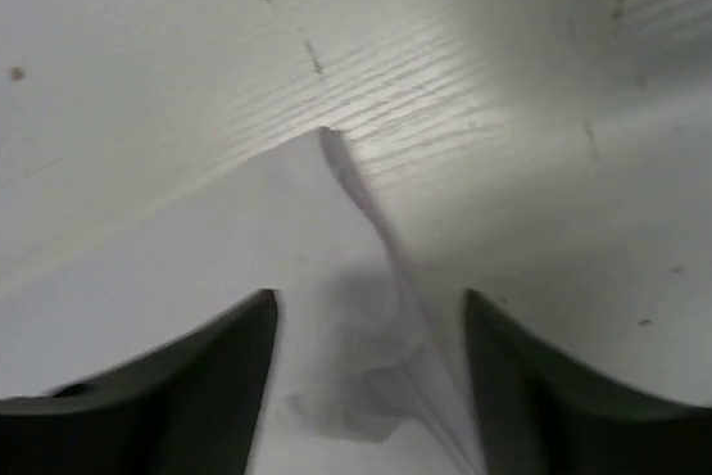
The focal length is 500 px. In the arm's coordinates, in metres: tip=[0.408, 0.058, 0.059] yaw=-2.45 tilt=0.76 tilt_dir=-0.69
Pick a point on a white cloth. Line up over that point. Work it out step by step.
White cloth: pixel (367, 455)
Spot straight below the gripper: (396, 274)
Gap right in the image ≈ -0.011 m
Gap up in the image ≈ -0.078 m
Image right, in the arm's axes = (cos(yaw), sin(yaw)) = (cos(-2.45), sin(-2.45)) = (-0.770, -0.638)
Image up, in the arm's axes = (-sin(yaw), cos(yaw)) = (0.638, -0.770)
Move = gap right * image right + gap up * image up = -0.011 * (-0.770, -0.638) + (-0.078) * (0.638, -0.770) = (-0.041, 0.067) m
Target = tip + move = (0.408, 0.058) + (-0.041, 0.067) = (0.367, 0.125) m
Distance to move = sqrt((-0.041)^2 + 0.067^2) = 0.079 m
Lined up before moving (within 0.02 m)? 0.079 >= 0.02, so no
